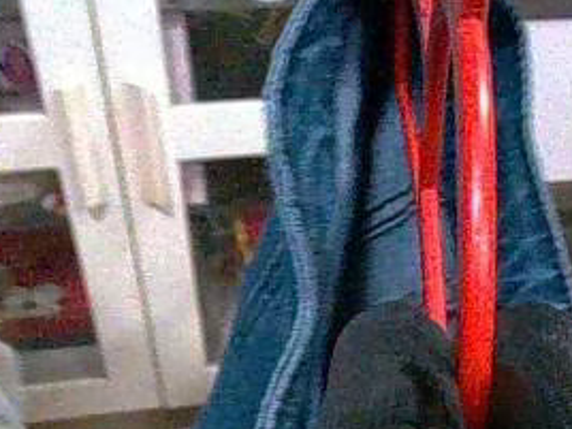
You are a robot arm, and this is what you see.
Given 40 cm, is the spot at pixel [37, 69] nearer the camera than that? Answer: No.
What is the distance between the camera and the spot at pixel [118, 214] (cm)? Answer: 98.9 cm.
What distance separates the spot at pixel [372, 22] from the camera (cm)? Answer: 16.1 cm.
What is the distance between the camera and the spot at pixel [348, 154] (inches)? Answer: 6.0 in.
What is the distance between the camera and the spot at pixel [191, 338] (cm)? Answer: 109.7 cm.
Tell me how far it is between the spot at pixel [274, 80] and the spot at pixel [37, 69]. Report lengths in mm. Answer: 810 mm.
